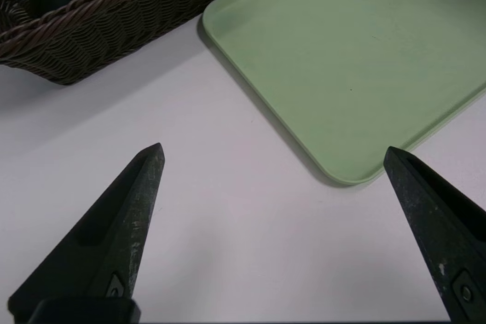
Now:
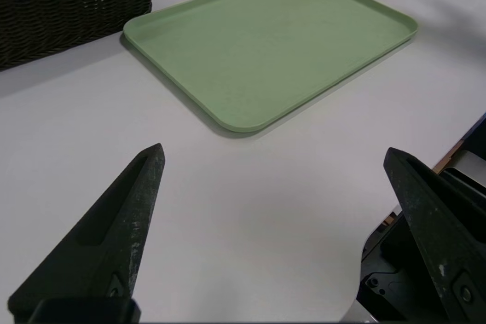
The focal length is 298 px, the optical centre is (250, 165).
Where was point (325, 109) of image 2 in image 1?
[438, 148]
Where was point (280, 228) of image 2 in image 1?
[384, 303]
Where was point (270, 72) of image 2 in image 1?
[376, 89]
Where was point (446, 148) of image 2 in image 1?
out of view
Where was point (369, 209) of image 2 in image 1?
hidden
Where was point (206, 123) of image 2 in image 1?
[305, 162]
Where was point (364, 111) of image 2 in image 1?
[485, 151]
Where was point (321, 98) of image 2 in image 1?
[435, 130]
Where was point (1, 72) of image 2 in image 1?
[79, 82]
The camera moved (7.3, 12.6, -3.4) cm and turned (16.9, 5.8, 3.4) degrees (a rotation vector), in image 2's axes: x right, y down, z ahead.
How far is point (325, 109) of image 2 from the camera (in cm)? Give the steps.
In image 1: (438, 148)
Lens distortion: small
Without the rotation = (438, 148) rotated by (-16.9, -5.8, -3.4) degrees = (403, 226)
Parallax in y = 226 − 109 = 117 px
Pixels from centre = 226 − 165 = 61 px
Depth = (focal length × move down − pixels from centre × move ahead) ÷ parallax = (298 × 12.6 − 61 × (-3.4)) ÷ 117 = (3754.8 − (-207.4)) ÷ 117 = 3962.2 ÷ 117 = 33.9 cm
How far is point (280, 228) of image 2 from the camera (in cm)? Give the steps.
In image 1: (384, 303)
Lens distortion: small
Without the rotation = (384, 303) rotated by (-16.9, -5.8, -3.4) degrees = (384, 411)
Parallax in y = 411 − 228 = 183 px
Pixels from centre = 411 − 165 = 246 px
Depth = (focal length × move down − pixels from centre × move ahead) ÷ parallax = (298 × 12.6 − 246 × (-3.4)) ÷ 183 = (3754.8 − (-836.4)) ÷ 183 = 4591.2 ÷ 183 = 25.1 cm
